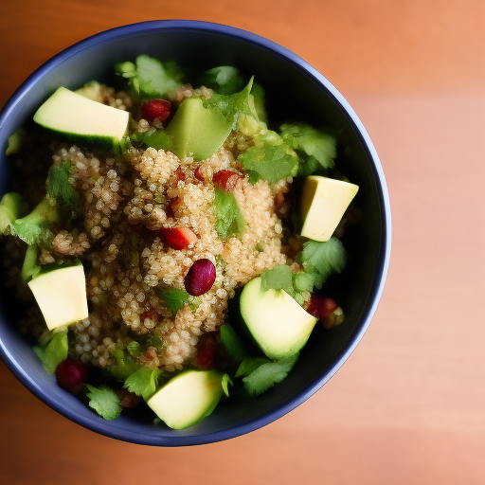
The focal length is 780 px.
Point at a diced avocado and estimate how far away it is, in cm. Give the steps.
Location: (82, 118)
Opposite edges: (40, 107), (125, 131)
Span in pixels = √((125 - 40)² + (131 - 107)²) = 88 px
True span ≈ 3.1 cm
Distance = focal length × true span / span in pixels = 780 × 3.1 / 88 = 27.5 cm
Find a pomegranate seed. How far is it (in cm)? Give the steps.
Location: (200, 278)
Opposite edges: (191, 294), (209, 260)
Span in pixels = √((209 - 191)² + (294 - 260)²) = 38 px
True span ≈ 1.3 cm
Distance = focal length × true span / span in pixels = 780 × 1.3 / 38 = 26.7 cm
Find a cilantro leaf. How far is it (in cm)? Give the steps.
Location: (151, 76)
Opposite edges: (115, 67), (180, 84)
Span in pixels = √((180 - 115)² + (84 - 67)²) = 67 px
True span ≈ 2.4 cm
Distance = focal length × true span / span in pixels = 780 × 2.4 / 67 = 27.9 cm
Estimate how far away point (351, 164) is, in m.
0.280
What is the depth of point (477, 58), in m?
0.325
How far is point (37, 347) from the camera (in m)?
0.281
